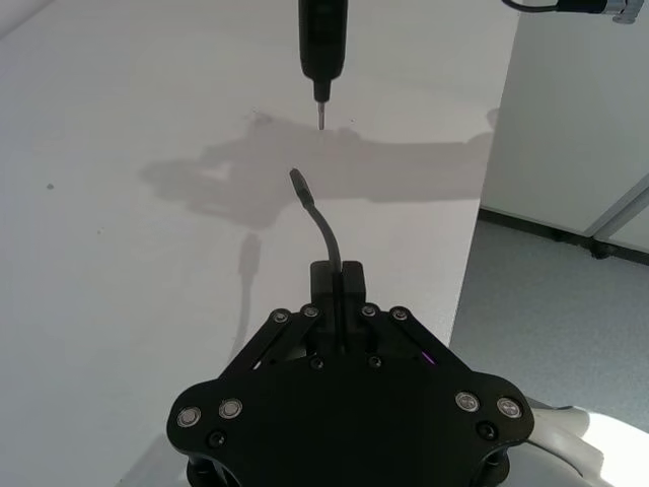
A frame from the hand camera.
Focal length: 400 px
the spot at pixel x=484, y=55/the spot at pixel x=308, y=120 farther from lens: The spot at pixel x=484, y=55
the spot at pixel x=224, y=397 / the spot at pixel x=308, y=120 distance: 36 cm
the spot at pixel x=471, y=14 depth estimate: 55 cm
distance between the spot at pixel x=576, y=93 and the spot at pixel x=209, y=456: 123 cm
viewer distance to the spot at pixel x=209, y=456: 9 cm
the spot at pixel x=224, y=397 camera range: 11 cm
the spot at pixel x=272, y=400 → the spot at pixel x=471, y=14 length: 62 cm
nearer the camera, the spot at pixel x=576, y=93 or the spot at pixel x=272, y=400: The spot at pixel x=272, y=400
